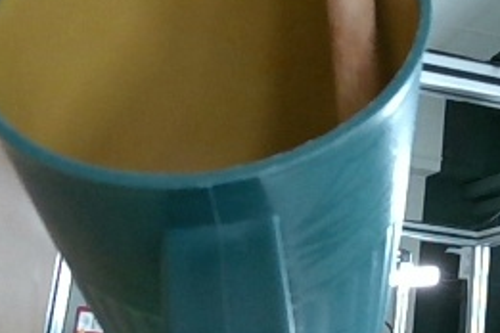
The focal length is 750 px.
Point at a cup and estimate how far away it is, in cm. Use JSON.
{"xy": [146, 56], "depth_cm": 16.4}
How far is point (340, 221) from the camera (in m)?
0.116
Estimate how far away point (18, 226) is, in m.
1.309
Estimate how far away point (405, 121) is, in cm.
11.9
